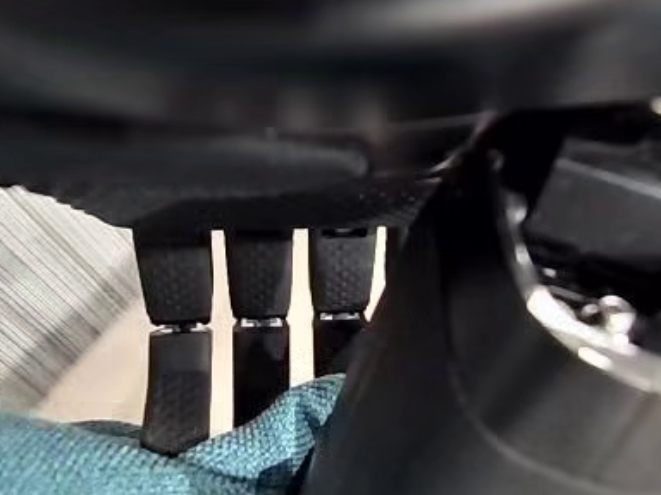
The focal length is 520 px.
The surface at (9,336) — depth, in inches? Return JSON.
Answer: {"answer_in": 21.8}
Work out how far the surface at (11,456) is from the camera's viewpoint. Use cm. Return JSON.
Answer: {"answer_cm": 8.5}
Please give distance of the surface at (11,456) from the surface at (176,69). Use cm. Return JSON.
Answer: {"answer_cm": 7.4}
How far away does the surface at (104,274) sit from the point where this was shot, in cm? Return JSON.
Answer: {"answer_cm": 49.6}
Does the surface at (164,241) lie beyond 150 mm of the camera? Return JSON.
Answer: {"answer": false}
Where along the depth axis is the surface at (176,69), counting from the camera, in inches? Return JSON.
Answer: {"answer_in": 2.0}
